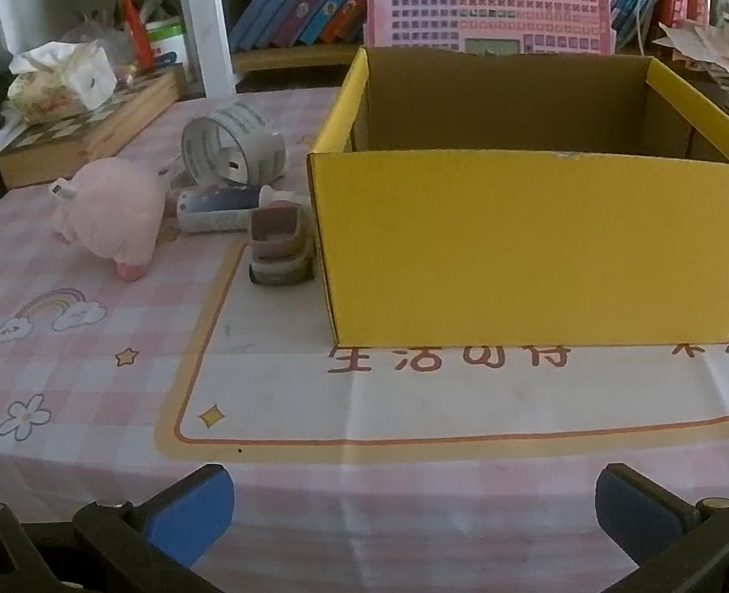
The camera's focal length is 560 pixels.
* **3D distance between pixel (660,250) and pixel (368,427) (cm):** 17
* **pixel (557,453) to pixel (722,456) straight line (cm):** 9
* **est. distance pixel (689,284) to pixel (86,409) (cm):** 34
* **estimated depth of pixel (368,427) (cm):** 27
